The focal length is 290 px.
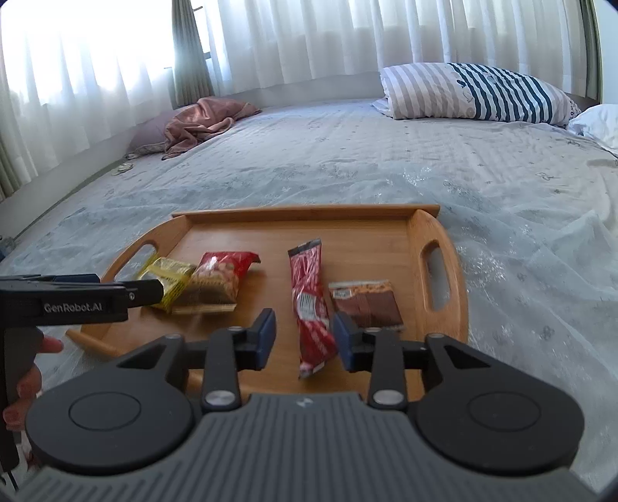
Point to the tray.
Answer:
(444, 309)

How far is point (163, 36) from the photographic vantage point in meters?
1.127

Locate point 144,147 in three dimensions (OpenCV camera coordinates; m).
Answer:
(-0.716, -0.434, 1.071)

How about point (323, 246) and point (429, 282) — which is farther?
point (323, 246)

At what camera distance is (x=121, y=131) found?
41.05 inches

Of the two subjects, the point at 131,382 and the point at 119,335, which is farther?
the point at 119,335

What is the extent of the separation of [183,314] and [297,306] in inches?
4.70

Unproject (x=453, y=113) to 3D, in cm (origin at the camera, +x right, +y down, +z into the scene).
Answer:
(50.8, -45.9, 82.8)

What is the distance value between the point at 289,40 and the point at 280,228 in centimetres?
138.9

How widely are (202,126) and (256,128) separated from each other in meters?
0.221

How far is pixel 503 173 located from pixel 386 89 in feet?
2.263

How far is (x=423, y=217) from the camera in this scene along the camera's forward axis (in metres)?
0.292

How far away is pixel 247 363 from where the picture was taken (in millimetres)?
93

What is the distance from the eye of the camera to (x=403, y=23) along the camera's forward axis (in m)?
1.038

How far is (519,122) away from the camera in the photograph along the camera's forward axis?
29.63 inches

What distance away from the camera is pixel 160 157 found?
0.963 m

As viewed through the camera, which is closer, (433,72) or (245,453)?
(245,453)

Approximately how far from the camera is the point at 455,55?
1041mm
